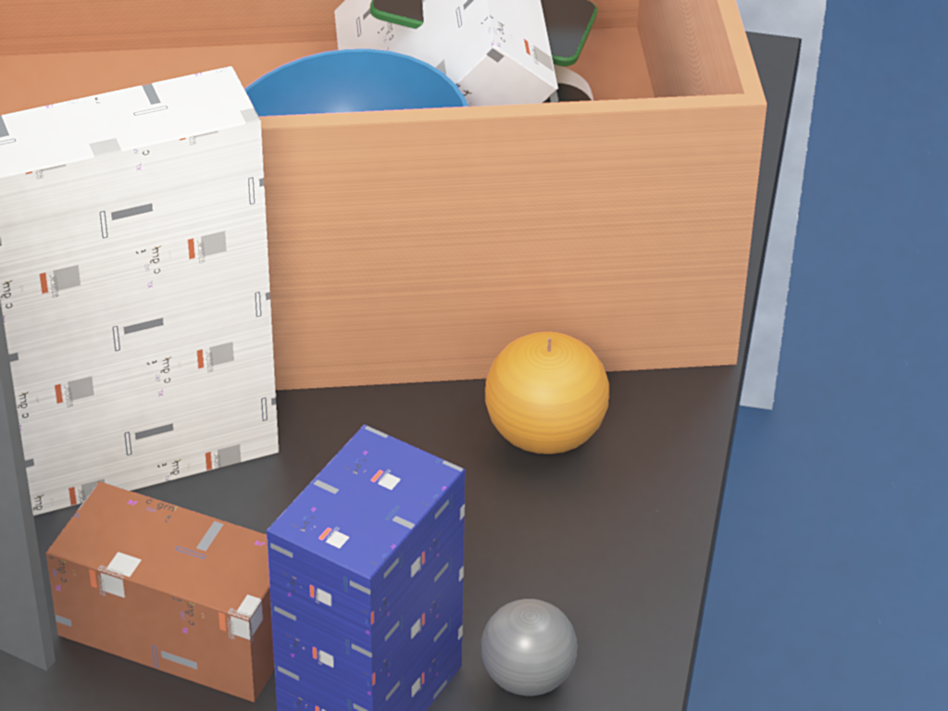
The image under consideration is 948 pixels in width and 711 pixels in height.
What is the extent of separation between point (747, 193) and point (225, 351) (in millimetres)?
346

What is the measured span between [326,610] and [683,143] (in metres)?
0.398

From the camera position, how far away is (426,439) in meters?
1.650

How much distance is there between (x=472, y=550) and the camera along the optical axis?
1578 millimetres

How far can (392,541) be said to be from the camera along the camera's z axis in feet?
4.437

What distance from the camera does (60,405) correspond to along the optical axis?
1.541 m

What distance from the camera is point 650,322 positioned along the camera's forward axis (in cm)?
167.4

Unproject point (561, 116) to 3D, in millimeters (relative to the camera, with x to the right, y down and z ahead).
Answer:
(54, -147, 1548)

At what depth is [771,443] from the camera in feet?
8.459

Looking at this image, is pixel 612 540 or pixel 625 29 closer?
pixel 612 540

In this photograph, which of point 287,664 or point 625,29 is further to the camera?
point 625,29

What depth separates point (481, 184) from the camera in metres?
1.579

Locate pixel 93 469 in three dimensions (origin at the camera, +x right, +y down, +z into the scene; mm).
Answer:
(-240, 72, 1587)

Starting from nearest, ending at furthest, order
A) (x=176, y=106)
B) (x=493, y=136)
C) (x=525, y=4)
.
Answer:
(x=176, y=106) < (x=493, y=136) < (x=525, y=4)

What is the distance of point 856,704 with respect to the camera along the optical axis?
232.9 cm

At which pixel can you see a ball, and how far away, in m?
[529, 647], 1.455 m

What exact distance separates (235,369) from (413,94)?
273mm

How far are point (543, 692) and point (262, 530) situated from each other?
225mm
